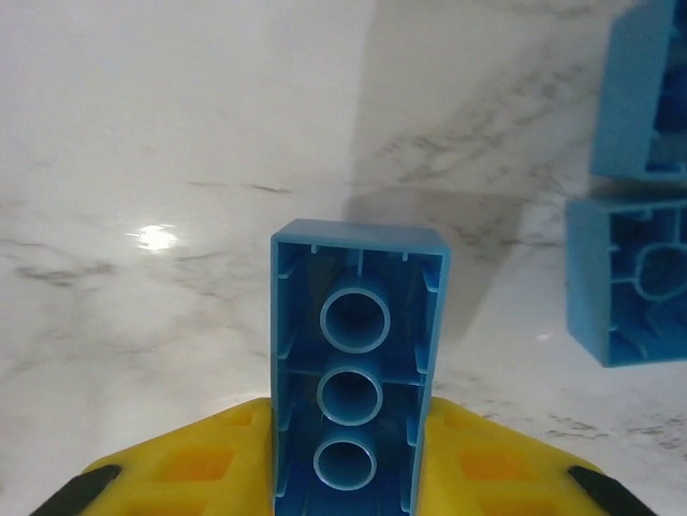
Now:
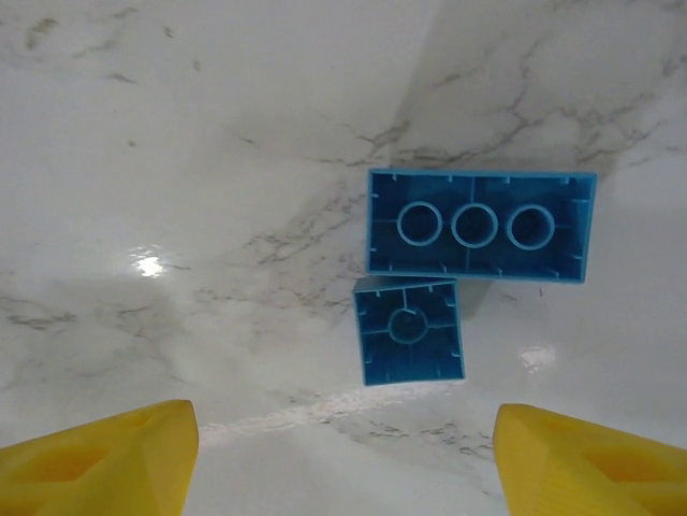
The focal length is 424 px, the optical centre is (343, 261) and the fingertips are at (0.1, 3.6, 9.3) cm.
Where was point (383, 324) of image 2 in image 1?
[627, 269]
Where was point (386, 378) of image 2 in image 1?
[642, 355]
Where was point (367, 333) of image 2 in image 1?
[611, 282]
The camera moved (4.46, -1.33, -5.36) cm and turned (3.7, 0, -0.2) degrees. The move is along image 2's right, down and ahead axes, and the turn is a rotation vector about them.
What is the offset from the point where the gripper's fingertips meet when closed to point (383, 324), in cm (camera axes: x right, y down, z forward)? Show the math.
Match in image 1: (627, 269)
Lens distortion: small
With the camera's turn undone = (627, 269) rotated by (-3.7, 0, 0.2) degrees = (628, 297)
Parallax in x = 628 - 383 = 245 px
Pixels from centre = 628 - 343 = 285 px
Depth = (focal length × move right - pixels from centre × move ahead) / parallax = (424 × 4.46 - 285 × (-5.36)) / 245 = (1891.04 - (-1527.6)) / 245 = 3418.64 / 245 = 14.0 cm
Right of the camera = (x - centre x) × depth / focal length = (383 - 343) × 14.0 / 424 = 1.3 cm
Down from the camera = (y - centre y) × depth / focal length = (324 - 261) × 14.0 / 424 = 2.1 cm
From the fingertips = (right, down, depth) - fingertips = (1.3, 2.1, 14.0) - (0.1, 3.6, 9.3) = (1.2, -1.5, 4.7) cm
Between the fingers? no
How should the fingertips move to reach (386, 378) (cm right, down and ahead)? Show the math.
Match in image 1: (642, 355)
Lens distortion: small
With the camera's turn undone = (642, 355) rotated by (-3.7, 0, 0.2) degrees = (647, 385)
Parallax in x = 647 - 386 = 261 px
Pixels from centre = 647 - 343 = 304 px
Depth = (focal length × move right - pixels from centre × move ahead) / parallax = (424 × 4.46 - 304 × (-5.36)) / 261 = (1891.04 - (-1629.44)) / 261 = 3520.48 / 261 = 13.5 cm
Right of the camera = (x - centre x) × depth / focal length = (386 - 343) × 13.5 / 424 = 1.4 cm
Down from the camera = (y - centre y) × depth / focal length = (378 - 261) × 13.5 / 424 = 3.7 cm
From the fingertips = (right, down, depth) - fingertips = (1.4, 3.7, 13.5) - (0.1, 3.6, 9.3) = (1.3, 0.1, 4.2) cm
Between the fingers? no
